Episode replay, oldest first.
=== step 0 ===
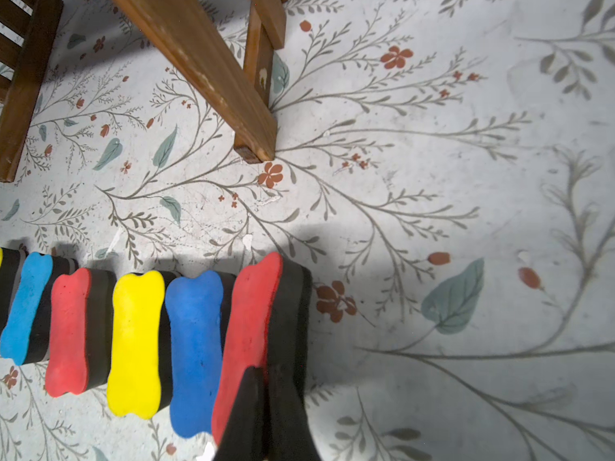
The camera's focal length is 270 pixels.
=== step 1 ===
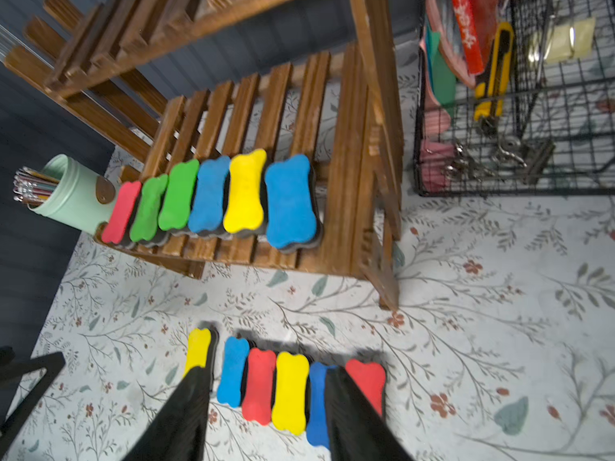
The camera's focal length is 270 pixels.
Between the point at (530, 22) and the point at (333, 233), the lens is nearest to the point at (333, 233).
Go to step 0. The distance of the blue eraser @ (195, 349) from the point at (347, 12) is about 8.1 inches.
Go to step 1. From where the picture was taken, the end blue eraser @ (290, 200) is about 8.2 inches away.
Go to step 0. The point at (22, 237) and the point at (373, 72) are 12.5 inches apart.
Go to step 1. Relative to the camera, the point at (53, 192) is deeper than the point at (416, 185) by 3.1 inches.
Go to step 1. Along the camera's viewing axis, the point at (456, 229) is 12.9 inches out.
